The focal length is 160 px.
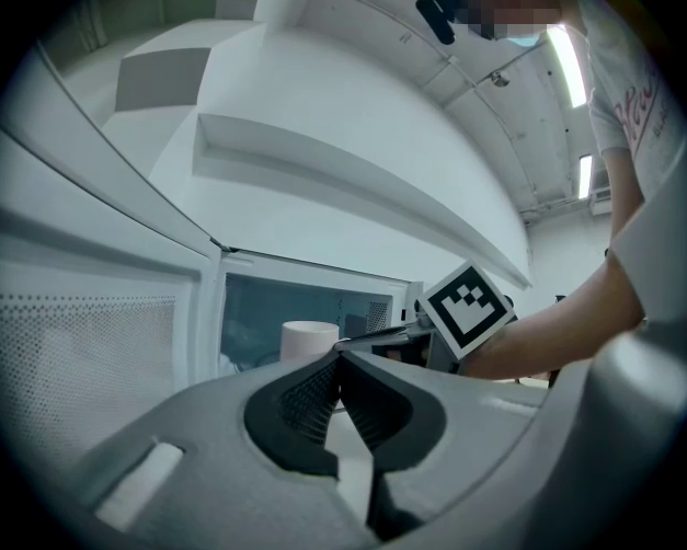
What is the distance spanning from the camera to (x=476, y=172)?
1.19 meters

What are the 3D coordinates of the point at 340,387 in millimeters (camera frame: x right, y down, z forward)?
(-2, 76, 100)

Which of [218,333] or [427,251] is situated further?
[427,251]

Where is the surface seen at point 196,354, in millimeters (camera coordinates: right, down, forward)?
(-157, 87, 133)

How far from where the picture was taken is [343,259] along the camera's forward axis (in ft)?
2.16

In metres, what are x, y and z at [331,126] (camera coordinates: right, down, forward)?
(-0.045, -0.565, 0.499)

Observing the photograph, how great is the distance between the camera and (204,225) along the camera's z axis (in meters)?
0.44

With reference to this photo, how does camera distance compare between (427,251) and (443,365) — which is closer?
(443,365)

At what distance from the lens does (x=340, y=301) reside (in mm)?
516

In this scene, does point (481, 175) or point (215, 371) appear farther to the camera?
point (481, 175)

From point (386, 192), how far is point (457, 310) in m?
0.76

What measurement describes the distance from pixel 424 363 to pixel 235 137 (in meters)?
0.81

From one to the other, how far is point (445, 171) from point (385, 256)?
72.8cm

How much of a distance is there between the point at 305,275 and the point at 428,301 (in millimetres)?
169

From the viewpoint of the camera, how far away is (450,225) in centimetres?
94.5

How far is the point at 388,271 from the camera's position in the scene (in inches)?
29.67

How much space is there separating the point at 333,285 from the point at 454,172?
1249 millimetres

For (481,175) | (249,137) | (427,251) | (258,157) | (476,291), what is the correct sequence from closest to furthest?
(476,291)
(249,137)
(258,157)
(427,251)
(481,175)

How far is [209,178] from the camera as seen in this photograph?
1.477 ft

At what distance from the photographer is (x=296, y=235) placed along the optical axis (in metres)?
0.58

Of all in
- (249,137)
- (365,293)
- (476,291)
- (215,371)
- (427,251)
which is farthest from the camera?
(427,251)

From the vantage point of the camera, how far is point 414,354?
0.15 metres
